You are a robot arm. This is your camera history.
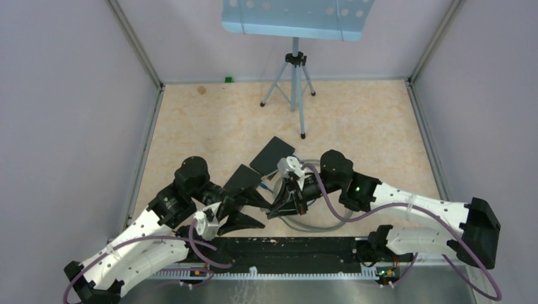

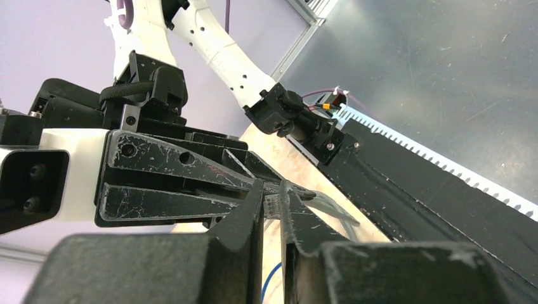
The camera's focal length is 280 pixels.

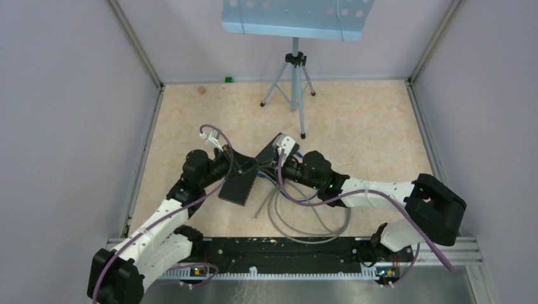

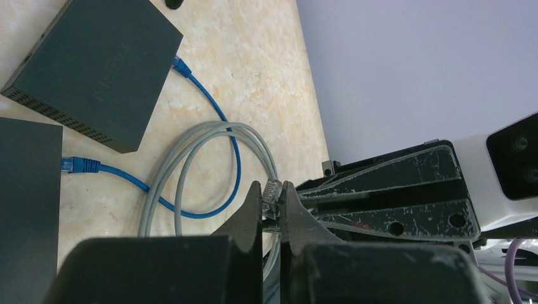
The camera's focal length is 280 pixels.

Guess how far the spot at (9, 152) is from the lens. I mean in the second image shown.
about 0.127 meters
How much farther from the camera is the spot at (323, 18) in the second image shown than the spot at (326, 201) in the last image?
0.589 meters
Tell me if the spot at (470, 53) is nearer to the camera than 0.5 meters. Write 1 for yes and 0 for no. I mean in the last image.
0
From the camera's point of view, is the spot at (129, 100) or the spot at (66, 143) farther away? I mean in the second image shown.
the spot at (129, 100)
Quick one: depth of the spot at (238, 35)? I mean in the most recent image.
about 0.478 meters
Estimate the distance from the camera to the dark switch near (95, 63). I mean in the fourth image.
about 0.236 meters
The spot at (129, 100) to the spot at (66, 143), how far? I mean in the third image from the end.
about 0.112 meters
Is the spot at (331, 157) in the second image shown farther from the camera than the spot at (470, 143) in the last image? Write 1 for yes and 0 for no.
1
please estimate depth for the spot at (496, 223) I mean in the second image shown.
about 0.294 meters
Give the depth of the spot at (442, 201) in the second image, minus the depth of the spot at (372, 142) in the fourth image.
-0.450 meters
